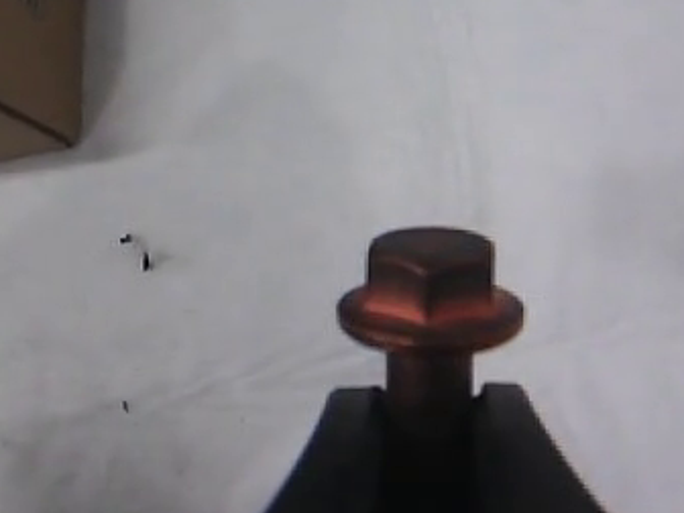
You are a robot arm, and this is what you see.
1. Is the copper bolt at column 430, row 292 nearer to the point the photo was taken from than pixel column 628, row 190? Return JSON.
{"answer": true}
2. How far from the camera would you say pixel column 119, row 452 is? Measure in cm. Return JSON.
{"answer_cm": 30.0}
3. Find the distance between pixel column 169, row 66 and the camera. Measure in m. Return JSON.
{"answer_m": 0.324}
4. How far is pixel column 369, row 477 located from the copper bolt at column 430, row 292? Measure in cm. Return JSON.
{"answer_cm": 1.8}
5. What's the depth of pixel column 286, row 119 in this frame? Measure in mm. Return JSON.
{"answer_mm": 305}
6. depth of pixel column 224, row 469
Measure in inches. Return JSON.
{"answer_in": 11.3}
